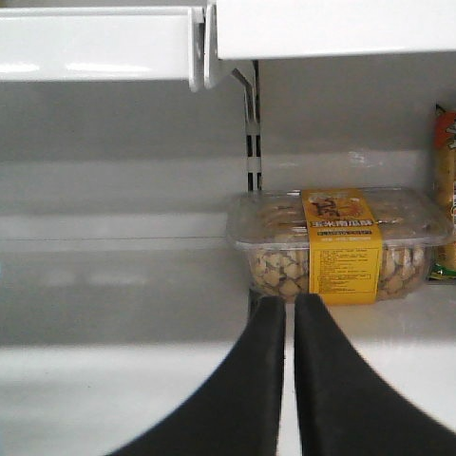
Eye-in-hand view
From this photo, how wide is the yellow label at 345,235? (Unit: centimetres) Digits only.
7.1
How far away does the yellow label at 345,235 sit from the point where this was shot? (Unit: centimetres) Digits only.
47.0
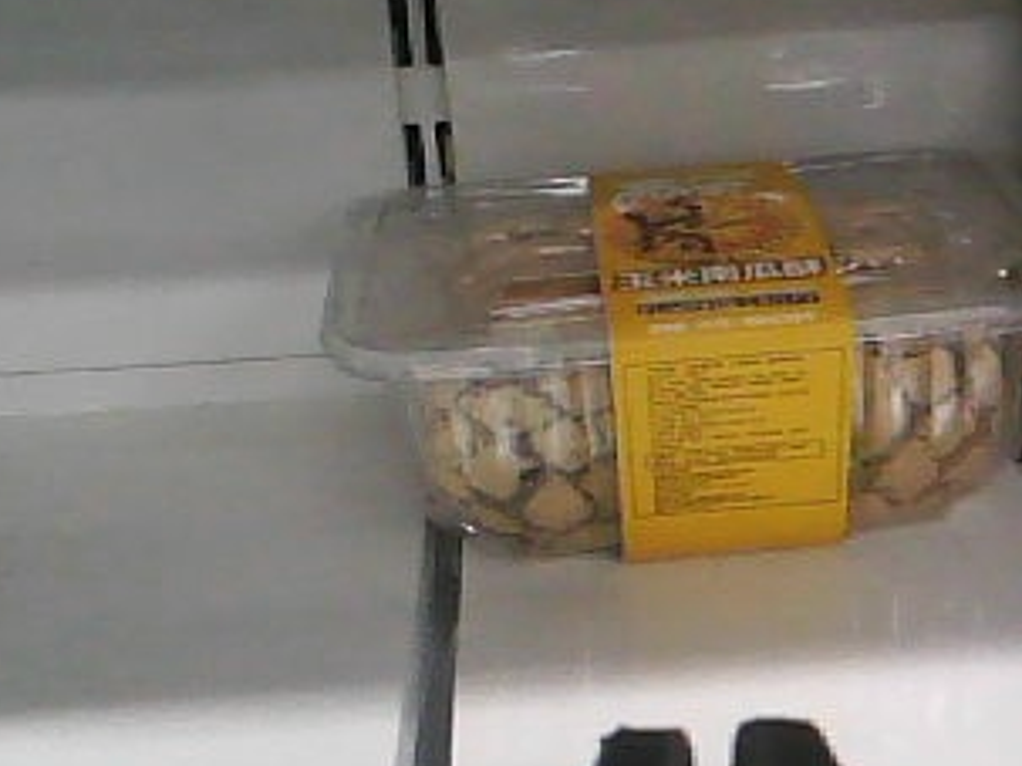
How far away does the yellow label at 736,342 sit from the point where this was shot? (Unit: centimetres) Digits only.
48.8
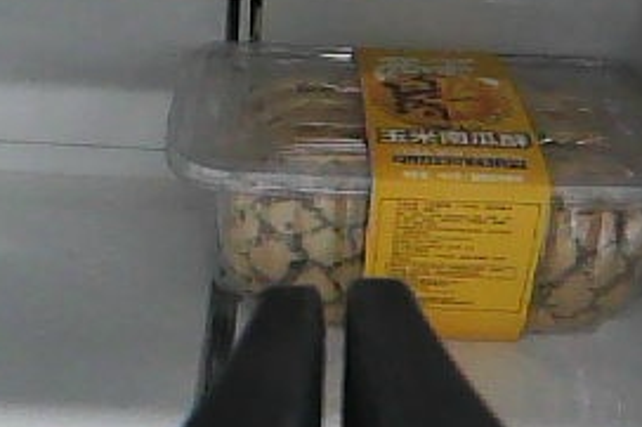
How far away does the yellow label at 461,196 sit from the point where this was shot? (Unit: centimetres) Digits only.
47.1
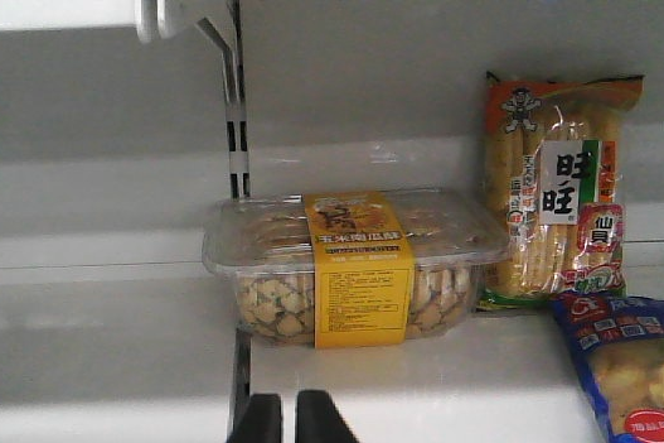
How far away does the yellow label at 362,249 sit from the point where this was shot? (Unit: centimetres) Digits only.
46.7
